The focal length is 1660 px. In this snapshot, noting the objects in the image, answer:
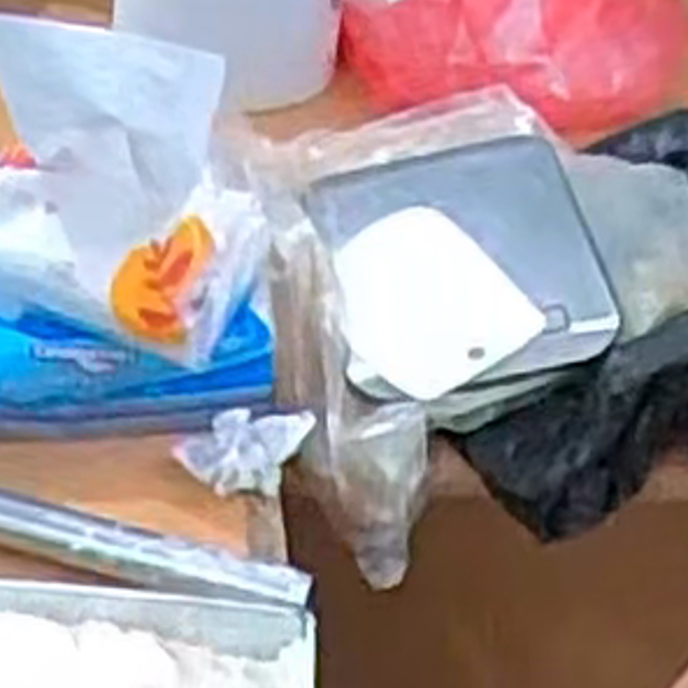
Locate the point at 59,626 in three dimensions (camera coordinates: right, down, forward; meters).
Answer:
(-0.114, 0.113, 0.658)

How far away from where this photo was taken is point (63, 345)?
29.76 inches

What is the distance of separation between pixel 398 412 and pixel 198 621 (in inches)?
6.14

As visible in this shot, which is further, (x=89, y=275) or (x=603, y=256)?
(x=603, y=256)

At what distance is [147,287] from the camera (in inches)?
28.96

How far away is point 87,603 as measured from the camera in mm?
658

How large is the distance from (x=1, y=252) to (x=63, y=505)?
0.403 feet

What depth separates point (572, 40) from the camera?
1059 mm

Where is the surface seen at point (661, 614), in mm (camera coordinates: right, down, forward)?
(225, 192, 1181)

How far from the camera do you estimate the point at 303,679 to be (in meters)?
0.664

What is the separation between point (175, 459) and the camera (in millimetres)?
776

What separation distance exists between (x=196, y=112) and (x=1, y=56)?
9.5 centimetres

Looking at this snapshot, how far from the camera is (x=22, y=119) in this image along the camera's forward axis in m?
0.739

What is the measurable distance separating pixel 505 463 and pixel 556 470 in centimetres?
2.4

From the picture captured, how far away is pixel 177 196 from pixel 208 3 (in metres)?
0.422

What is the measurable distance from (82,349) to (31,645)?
0.514 feet

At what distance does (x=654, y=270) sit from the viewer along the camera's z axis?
0.850 metres

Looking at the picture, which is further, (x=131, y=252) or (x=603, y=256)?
(x=603, y=256)

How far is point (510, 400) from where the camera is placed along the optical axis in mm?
778

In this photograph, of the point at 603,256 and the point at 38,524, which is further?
the point at 603,256

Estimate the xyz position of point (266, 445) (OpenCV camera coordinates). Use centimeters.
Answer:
(-3.6, 4.7, 76.7)
